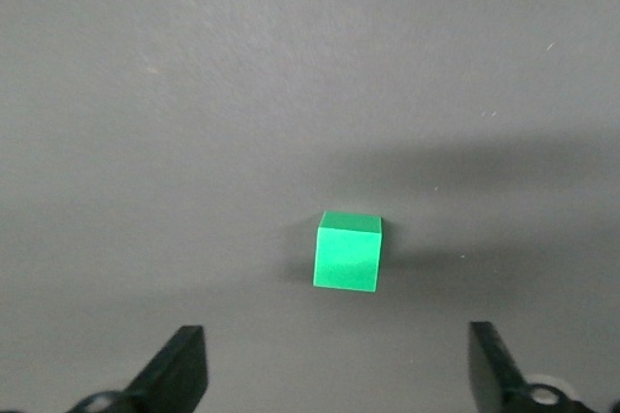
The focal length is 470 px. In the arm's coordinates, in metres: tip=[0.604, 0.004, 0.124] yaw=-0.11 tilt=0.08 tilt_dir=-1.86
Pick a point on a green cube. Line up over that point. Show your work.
Green cube: pixel (347, 237)
Spot straight below the gripper: (352, 263)
Error right in the image ≈ -0.003 m
Error up in the image ≈ 0.015 m
Image right, in the arm's axes = (cos(yaw), sin(yaw)) = (cos(-0.11), sin(-0.11)) = (0.994, -0.110)
Image up, in the arm's axes = (-sin(yaw), cos(yaw)) = (0.110, 0.994)
Move = error right × image right + error up × image up = -0.003 × (0.994, -0.110) + 0.015 × (0.110, 0.994) = (-0.001, 0.015) m
Goal = tip + move = (0.604, 0.004) + (-0.001, 0.015) = (0.603, 0.019) m
Length of the move = √((-0.001)² + 0.015²) = 0.015 m
Already lined up (within 0.02 m)? 0.015 < 0.02, so yes
